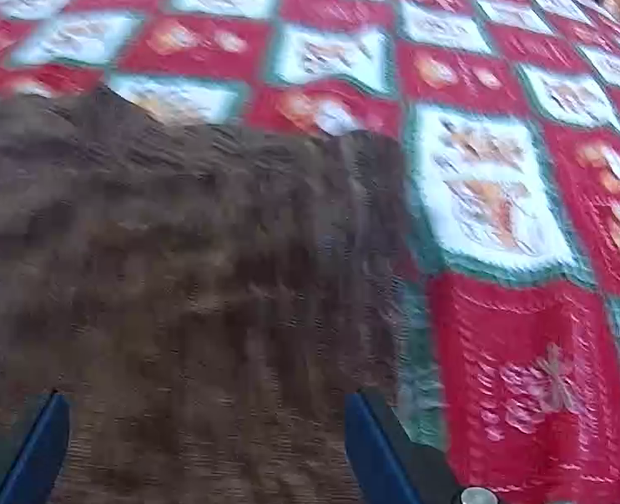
**Tell me the distance from the viewpoint to the surface at (471, 91). Report lengths in mm. Number only.**
336

**Is the surface at (217, 214) more in the foreground than the surface at (42, 86)? Answer yes or no.**
yes

**How far from the camera would you say the surface at (328, 439) is? Report lengths in mm. Number only.**
144

**Is the surface at (467, 428) in front of the surface at (28, 427), as seen from the camera? Answer yes or no.**
no

**How far is the surface at (116, 180) from where the picture was taken? Report lengths in mm. Number only.**
212

**I need the actual distance from the surface at (217, 214) to the surface at (28, 427), not the on-screen one. Report lengths in mm. Number only.**
125

